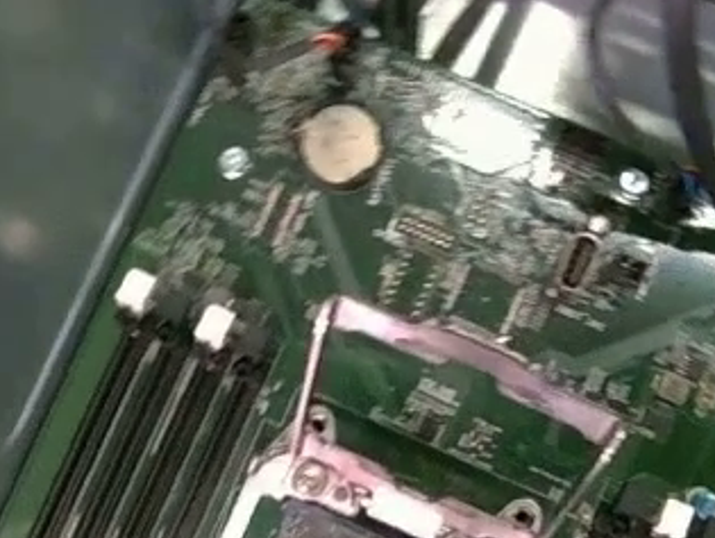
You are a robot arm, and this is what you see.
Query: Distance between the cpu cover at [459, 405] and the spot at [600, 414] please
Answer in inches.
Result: I get 1.4 in.
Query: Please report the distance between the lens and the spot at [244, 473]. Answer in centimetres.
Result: The depth is 22.0 cm.
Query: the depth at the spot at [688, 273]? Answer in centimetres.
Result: Around 22.2 cm.
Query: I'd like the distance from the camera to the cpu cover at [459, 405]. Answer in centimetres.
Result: That's 22.0 cm.
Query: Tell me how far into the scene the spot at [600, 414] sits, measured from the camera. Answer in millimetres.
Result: It's roughly 217 mm from the lens.
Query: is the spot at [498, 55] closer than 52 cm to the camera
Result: Yes
